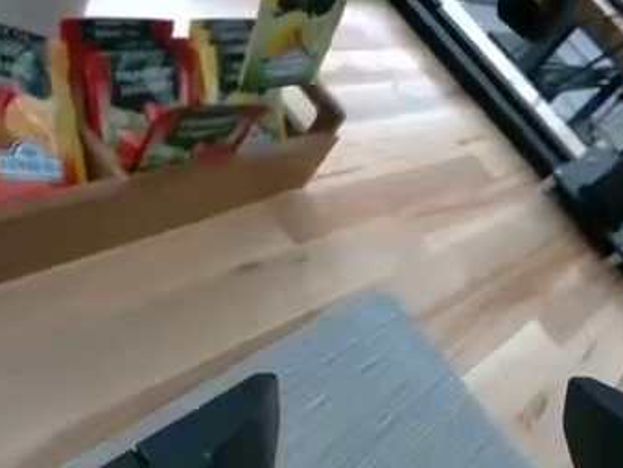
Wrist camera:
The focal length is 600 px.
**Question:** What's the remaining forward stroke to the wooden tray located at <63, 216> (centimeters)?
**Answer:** 16.2 cm

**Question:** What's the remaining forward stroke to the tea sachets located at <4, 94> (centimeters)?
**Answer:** 16.0 cm

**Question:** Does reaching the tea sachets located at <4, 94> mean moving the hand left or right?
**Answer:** left

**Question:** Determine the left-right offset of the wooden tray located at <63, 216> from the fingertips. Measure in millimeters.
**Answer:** left by 151 mm

